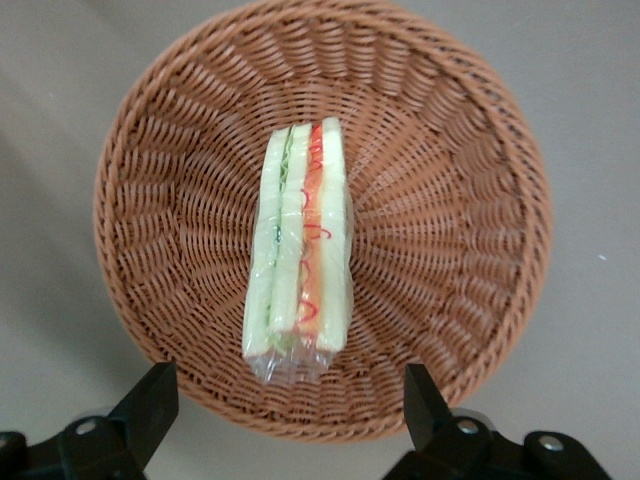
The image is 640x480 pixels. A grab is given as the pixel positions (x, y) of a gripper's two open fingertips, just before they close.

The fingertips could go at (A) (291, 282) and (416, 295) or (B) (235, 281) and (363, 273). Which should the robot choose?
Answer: B

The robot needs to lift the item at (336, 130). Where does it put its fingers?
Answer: [[227, 270], [370, 279]]

